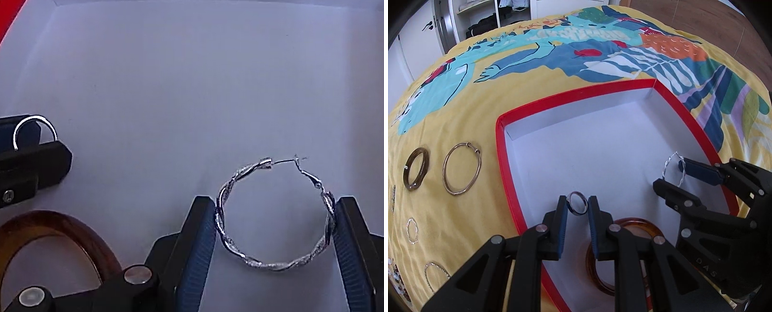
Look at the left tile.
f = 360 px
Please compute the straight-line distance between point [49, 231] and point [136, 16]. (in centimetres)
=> Straight line: 11.3 centimetres.
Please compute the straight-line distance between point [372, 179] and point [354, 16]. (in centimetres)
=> Straight line: 8.4 centimetres.
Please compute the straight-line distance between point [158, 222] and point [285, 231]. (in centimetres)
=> Straight line: 4.6 centimetres.
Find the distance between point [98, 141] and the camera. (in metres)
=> Estimated at 0.151 metres.
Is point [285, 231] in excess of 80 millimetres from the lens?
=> Yes
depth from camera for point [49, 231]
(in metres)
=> Maybe 0.135 metres.
